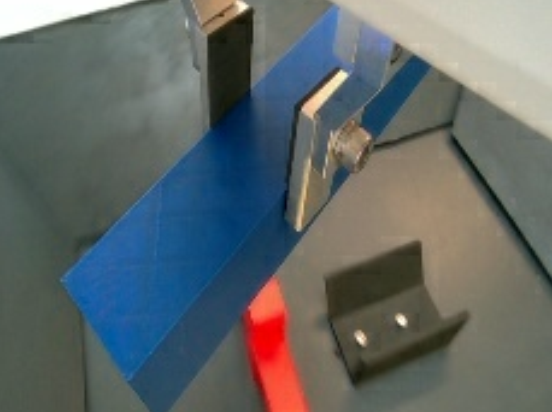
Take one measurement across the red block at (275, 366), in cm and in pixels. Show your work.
True size ≈ 3.4 cm
Opposite edges: (254, 371), (292, 363)
Apparent size = sqrt((292 - 254)^2 + (371 - 363)^2) = 39 px
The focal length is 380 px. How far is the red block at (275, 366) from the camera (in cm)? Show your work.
Depth = focal length * true size / apparent size = 380 * 3.4 / 39 = 33.1 cm
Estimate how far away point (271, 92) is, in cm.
16.9
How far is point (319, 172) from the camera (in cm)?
12.9
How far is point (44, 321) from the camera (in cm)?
39.9
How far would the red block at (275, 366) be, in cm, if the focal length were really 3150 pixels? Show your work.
Depth = focal length * true size / apparent size = 3150 * 3.4 / 39 = 274.6 cm
